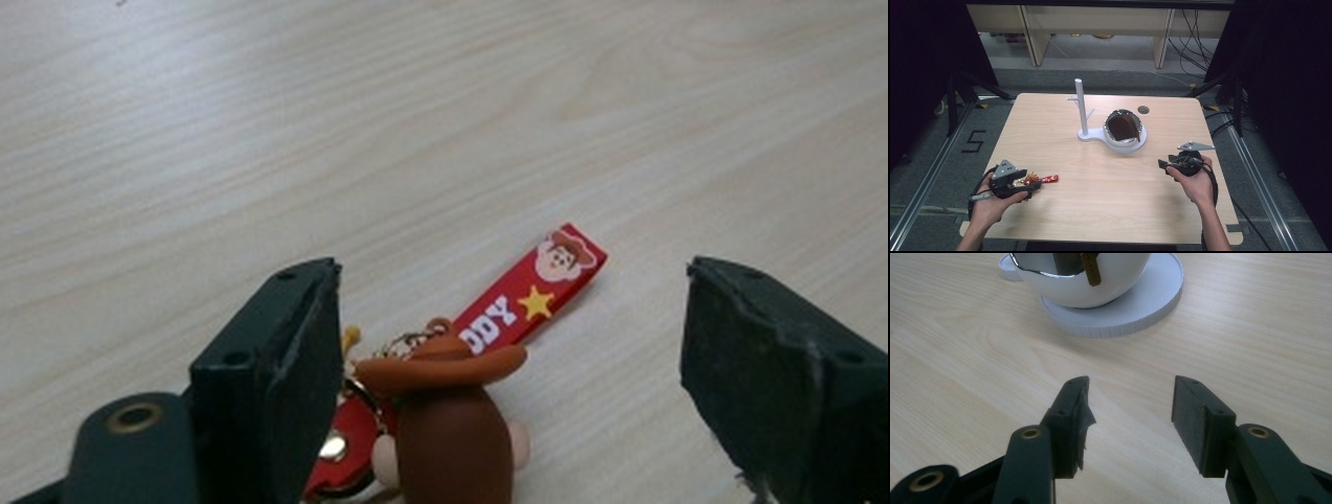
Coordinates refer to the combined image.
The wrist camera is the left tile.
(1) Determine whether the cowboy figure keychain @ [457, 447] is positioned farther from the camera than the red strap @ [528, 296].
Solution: No.
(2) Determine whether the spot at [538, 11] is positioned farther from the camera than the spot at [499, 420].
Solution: Yes.
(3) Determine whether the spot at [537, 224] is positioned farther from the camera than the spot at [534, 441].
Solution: Yes.
